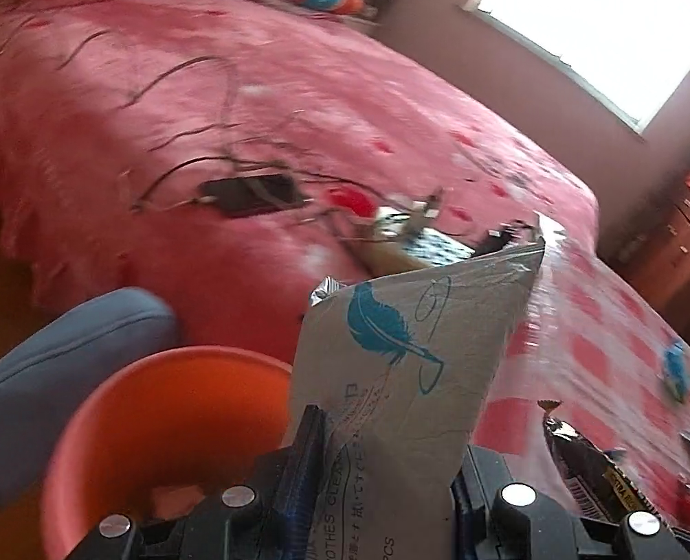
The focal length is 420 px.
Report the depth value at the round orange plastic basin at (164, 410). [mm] ~270 mm
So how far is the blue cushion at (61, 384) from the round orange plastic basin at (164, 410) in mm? ~85 mm
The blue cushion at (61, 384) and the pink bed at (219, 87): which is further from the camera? the pink bed
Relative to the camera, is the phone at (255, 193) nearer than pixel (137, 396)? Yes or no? no
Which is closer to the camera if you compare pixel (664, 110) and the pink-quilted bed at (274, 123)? the pink-quilted bed at (274, 123)
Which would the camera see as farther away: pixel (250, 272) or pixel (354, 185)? pixel (354, 185)
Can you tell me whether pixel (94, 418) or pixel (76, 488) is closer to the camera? pixel (76, 488)
